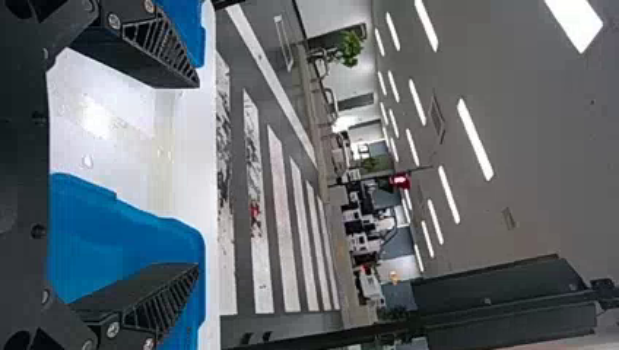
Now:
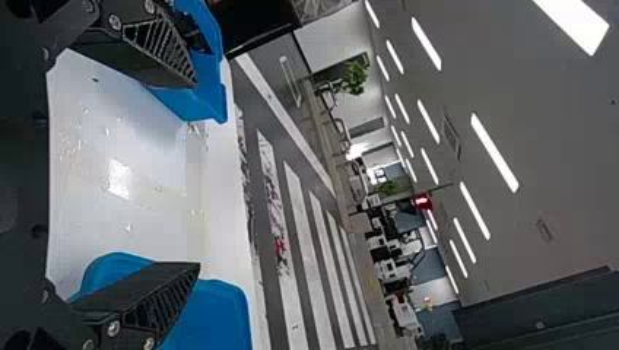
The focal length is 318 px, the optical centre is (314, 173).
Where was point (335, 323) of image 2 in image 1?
[301, 286]
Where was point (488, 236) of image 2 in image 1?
[458, 221]
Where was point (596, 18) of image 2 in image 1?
[591, 13]
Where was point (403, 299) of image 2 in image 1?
[370, 272]
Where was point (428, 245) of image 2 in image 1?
[401, 224]
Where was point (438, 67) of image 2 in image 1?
[434, 48]
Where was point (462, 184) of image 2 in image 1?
[440, 168]
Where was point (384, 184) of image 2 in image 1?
[366, 160]
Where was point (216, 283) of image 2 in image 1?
[174, 223]
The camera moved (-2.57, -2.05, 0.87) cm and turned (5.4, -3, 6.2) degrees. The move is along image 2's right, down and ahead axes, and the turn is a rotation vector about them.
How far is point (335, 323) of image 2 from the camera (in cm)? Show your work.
In image 1: (301, 286)
Lens distortion: small
Without the rotation = (301, 286) rotated by (-5.4, 3, -6.2) degrees = (332, 321)
Disparity in x = 332 - 335 = -3 px, too small to triangulate
Depth ≈ 377.3 cm
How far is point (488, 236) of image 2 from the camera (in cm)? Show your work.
In image 1: (458, 221)
Lens distortion: small
Without the rotation = (458, 221) rotated by (-5.4, 3, -6.2) degrees = (487, 236)
Disparity in x = 487 - 488 = -1 px, too small to triangulate
Depth ≈ 601.7 cm
